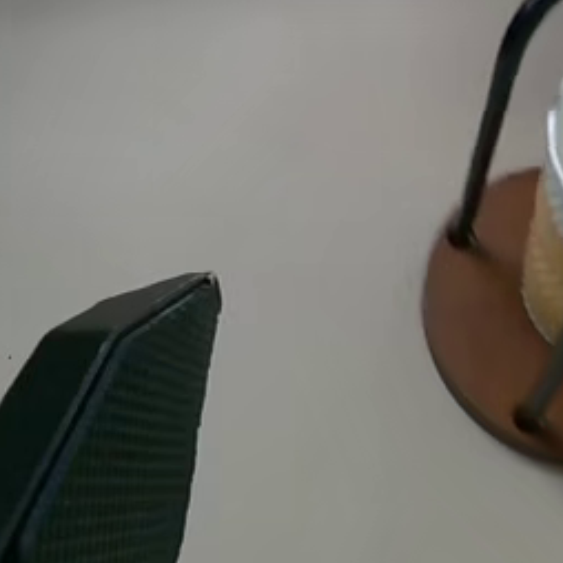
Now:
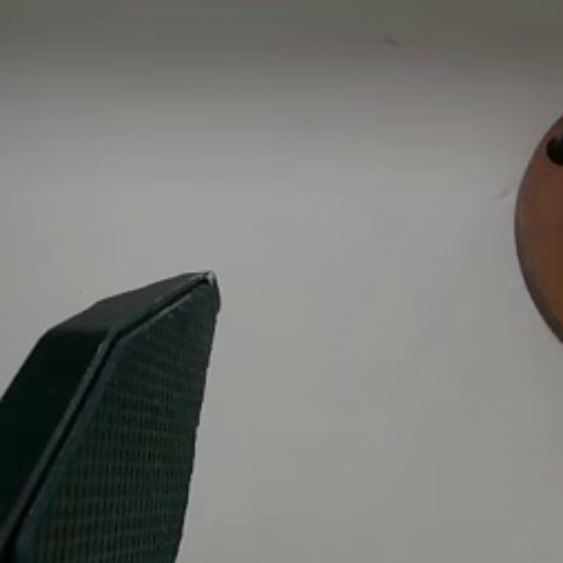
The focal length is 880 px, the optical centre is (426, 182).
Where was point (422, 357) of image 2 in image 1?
[341, 448]
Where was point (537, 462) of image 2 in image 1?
[460, 541]
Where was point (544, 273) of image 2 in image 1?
[452, 355]
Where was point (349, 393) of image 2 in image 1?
[271, 489]
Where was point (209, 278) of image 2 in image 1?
on the gripper
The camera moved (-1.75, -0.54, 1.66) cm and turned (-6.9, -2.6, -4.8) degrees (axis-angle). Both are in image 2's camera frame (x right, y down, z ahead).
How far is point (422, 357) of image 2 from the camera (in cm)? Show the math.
In image 1: (341, 448)
Lens distortion: small
Without the rotation = (341, 448) rotated by (6.9, 2.6, 4.8) degrees = (366, 329)
Shift in x = 366 - 422 = -56 px
Pixels from centre = 366 - 426 = -60 px
Depth = (focal length * move right - pixels from centre * move ahead) / shift = (880 * (-1.75) - (-60) * 1.66) / (-56) = (-1540 - (-99.6)) / (-56) = -1440.4 / (-56) = 25.7 cm
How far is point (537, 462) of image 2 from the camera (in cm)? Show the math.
In image 1: (460, 541)
Lens distortion: small
Without the rotation = (460, 541) rotated by (6.9, 2.6, 4.8) degrees = (473, 426)
Shift in x = 473 - 537 = -64 px
Pixels from centre = 473 - 426 = 47 px
Depth = (focal length * move right - pixels from centre * move ahead) / shift = (880 * (-1.75) - 47 * 1.66) / (-64) = (-1540 - 78.02) / (-64) = -1618.02 / (-64) = 25.3 cm
